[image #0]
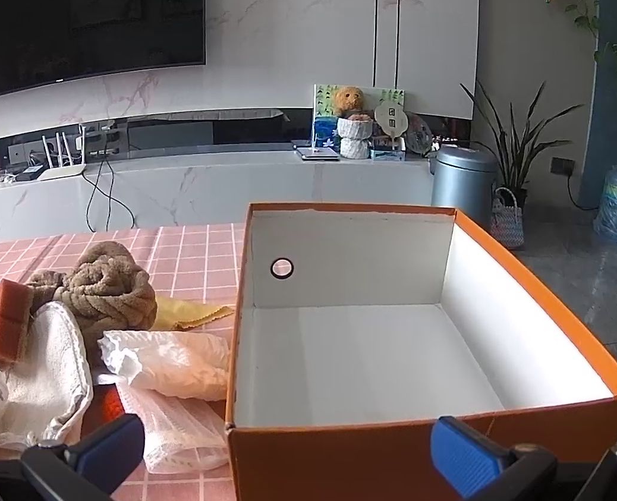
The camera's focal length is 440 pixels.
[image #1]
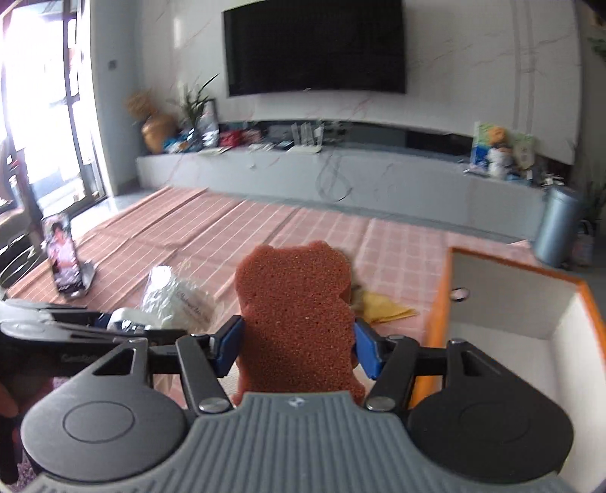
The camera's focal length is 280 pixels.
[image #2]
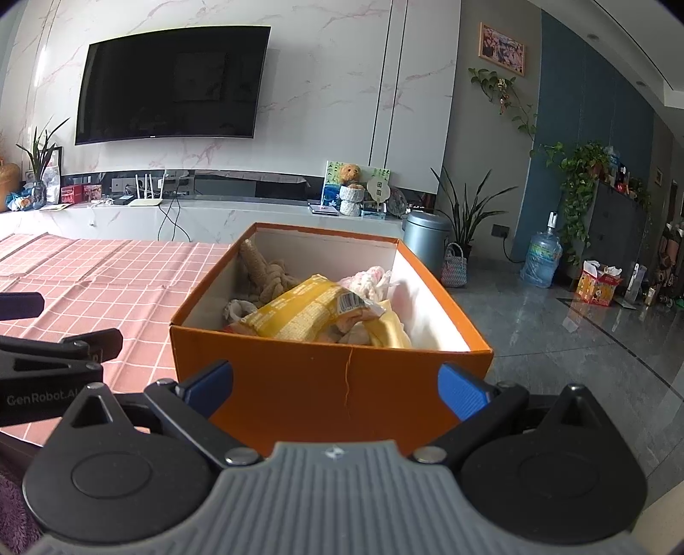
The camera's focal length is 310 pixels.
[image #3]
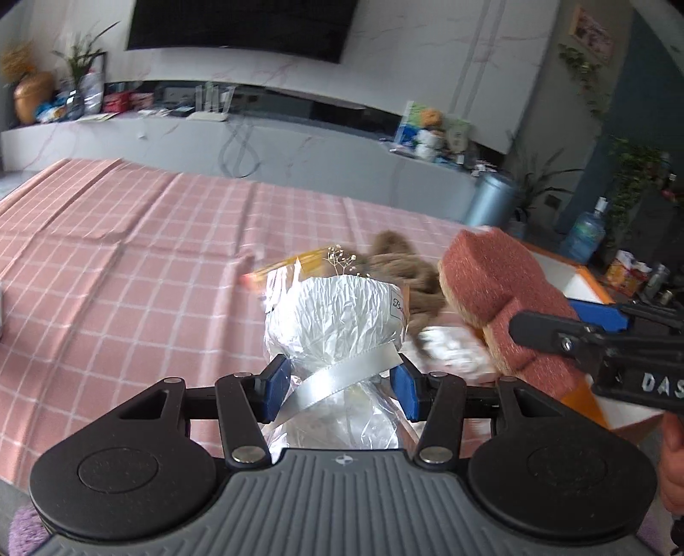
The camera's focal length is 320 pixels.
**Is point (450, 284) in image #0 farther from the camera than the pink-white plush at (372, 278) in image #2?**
yes

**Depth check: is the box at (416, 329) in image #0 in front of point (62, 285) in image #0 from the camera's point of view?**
no

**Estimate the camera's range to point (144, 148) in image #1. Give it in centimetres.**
around 228.8 cm

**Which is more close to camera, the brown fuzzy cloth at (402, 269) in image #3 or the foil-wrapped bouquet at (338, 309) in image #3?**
the foil-wrapped bouquet

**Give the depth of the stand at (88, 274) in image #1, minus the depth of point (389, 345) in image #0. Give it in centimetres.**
6.3 cm

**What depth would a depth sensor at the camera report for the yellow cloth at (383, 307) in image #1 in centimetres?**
around 38.0 cm

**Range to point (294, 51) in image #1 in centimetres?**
around 140.7 cm

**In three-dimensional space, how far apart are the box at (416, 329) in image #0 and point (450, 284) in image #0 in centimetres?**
around 6.2 cm

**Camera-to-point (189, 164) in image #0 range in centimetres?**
around 161.5 cm

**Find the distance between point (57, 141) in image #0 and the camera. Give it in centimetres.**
around 165.2 cm

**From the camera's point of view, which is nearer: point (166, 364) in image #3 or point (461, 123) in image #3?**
point (166, 364) in image #3

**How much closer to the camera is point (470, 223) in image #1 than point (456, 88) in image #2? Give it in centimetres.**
31.9 cm

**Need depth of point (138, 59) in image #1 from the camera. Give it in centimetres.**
around 189.3 cm

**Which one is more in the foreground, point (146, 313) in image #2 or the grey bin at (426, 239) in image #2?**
point (146, 313) in image #2

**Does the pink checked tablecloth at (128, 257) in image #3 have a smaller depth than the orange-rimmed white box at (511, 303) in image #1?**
no

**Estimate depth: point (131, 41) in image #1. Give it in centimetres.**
around 174.9 cm

